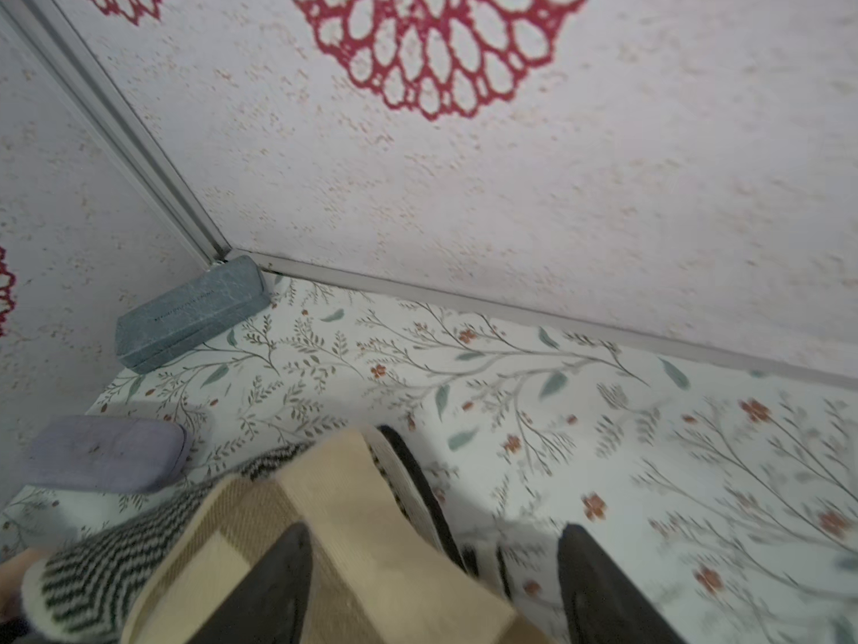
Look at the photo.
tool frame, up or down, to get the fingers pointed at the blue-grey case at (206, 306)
Down.
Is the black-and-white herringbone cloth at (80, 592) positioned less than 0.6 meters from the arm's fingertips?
Yes.
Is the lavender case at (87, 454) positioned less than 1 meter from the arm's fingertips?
Yes.
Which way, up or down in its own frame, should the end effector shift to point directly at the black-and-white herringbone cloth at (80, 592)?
Down.
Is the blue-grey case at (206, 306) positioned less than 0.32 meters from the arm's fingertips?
No.
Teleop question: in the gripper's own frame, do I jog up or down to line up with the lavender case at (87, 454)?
Down.
